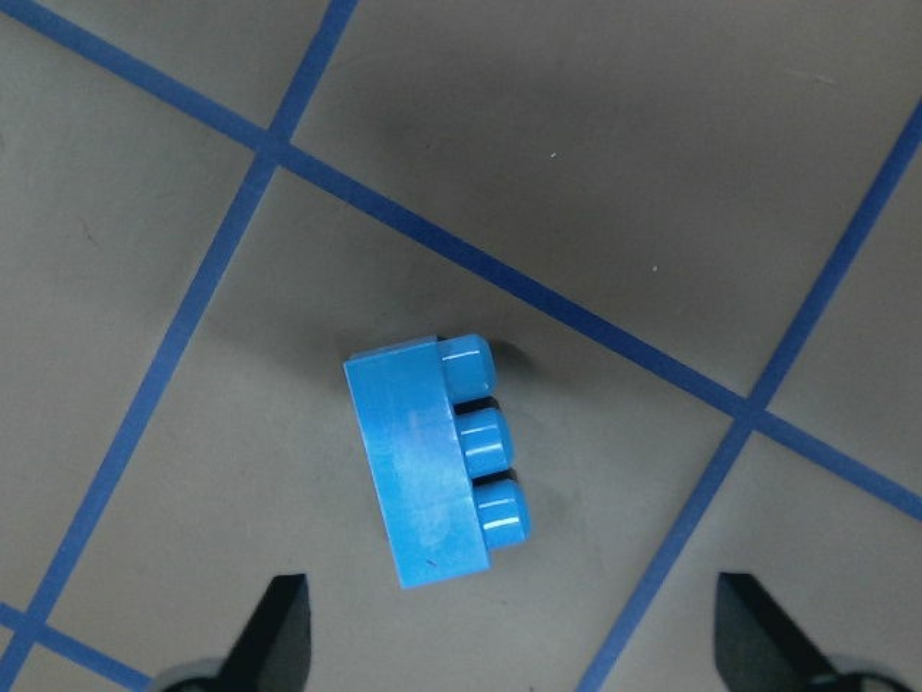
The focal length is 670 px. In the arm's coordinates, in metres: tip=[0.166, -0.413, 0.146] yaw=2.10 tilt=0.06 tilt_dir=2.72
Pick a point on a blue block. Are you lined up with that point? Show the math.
Blue block: at (427, 450)
Going straight down, the gripper lands at: (486, 471)
Error right in the image ≈ -0.023 m
Error up in the image ≈ 0.011 m
Image right, in the arm's axes = (cos(yaw), sin(yaw)) = (cos(2.10), sin(2.10)) = (-0.505, 0.863)
Image up, in the arm's axes = (-sin(yaw), cos(yaw)) = (-0.863, -0.505)
Move = error right × image right + error up × image up = -0.023 × (-0.505, 0.863) + 0.011 × (-0.863, -0.505) = (0.002, -0.025) m
Target = tip + move = (0.166, -0.413) + (0.002, -0.025) = (0.168, -0.438) m
Distance to move = √(0.002² + (-0.025)²) = 0.025 m
Lined up (within 0.02 m)? 0.025 ≥ 0.02, so no
